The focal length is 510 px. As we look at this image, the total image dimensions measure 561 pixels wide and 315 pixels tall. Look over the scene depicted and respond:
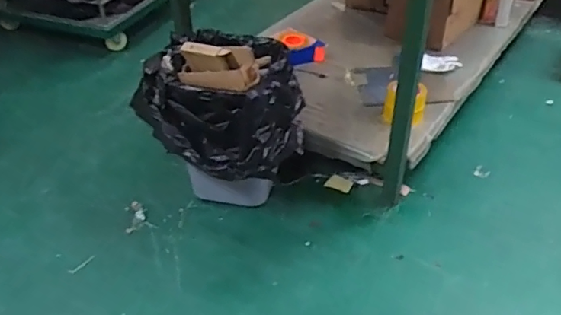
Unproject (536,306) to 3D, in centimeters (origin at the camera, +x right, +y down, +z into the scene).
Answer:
(57.9, 33.7, 116.4)

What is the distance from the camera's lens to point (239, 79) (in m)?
1.149

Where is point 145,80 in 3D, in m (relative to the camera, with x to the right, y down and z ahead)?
(-0.330, -0.190, 1.263)

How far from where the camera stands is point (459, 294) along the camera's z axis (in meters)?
1.186

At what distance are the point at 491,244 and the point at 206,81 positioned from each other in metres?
0.804

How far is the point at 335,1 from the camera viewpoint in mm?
2039

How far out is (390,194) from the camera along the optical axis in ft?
4.588

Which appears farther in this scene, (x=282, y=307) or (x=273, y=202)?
(x=273, y=202)

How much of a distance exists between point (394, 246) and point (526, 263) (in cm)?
31.3

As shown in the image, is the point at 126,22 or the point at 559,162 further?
the point at 126,22

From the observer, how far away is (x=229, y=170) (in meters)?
1.188

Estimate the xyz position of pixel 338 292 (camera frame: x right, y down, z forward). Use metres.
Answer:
(0.133, 0.313, 1.191)

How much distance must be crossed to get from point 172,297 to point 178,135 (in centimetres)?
39.0

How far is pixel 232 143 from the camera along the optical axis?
1246mm

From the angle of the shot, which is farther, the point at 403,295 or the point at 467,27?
the point at 467,27

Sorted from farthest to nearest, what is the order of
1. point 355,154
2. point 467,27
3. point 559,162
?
1. point 467,27
2. point 559,162
3. point 355,154

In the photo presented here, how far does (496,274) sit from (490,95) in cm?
78.5

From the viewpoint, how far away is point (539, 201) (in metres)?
1.424

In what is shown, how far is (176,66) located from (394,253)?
2.305ft

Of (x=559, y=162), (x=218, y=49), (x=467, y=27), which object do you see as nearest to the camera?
(x=218, y=49)

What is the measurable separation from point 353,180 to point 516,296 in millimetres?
513

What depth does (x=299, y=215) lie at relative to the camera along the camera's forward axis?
1380 mm

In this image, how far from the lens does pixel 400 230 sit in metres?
1.331
